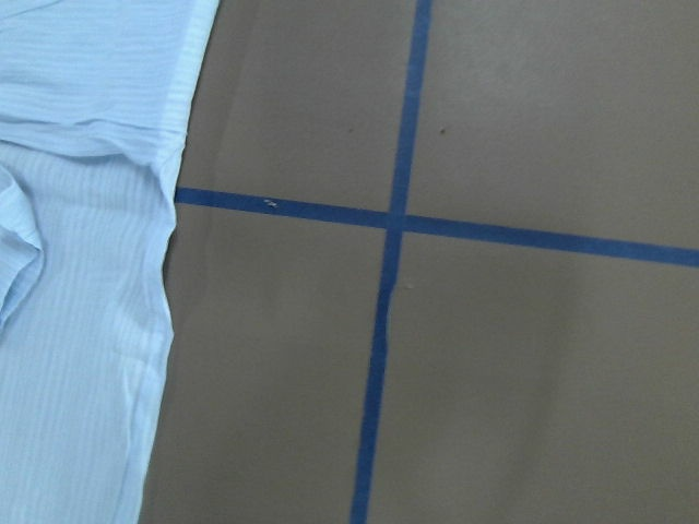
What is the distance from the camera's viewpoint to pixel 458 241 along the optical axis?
0.293m

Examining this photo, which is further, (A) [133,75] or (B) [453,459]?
(A) [133,75]

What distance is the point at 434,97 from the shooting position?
0.985 feet

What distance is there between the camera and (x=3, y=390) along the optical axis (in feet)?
0.996

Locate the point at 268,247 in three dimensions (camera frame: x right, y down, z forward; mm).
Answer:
(-49, -8, 301)

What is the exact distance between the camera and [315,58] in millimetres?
307

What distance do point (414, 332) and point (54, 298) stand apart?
217mm

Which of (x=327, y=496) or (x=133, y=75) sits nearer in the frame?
(x=327, y=496)

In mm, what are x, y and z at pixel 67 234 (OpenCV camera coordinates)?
(-172, -16, 306)

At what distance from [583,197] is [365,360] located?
0.516 feet

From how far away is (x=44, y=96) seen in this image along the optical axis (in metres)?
0.314

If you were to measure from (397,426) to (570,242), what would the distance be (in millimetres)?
144

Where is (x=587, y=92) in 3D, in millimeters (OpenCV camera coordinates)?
(138, -98, 294)

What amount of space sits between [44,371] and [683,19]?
432 millimetres

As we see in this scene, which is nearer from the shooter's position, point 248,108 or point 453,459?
point 453,459

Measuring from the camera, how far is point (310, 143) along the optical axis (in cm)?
30.4

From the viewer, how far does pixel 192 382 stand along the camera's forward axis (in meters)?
0.297

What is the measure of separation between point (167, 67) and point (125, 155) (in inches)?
2.33

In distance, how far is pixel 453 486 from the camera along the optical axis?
0.284m

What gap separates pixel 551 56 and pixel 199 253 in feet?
0.784

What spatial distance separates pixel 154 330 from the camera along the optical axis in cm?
29.8
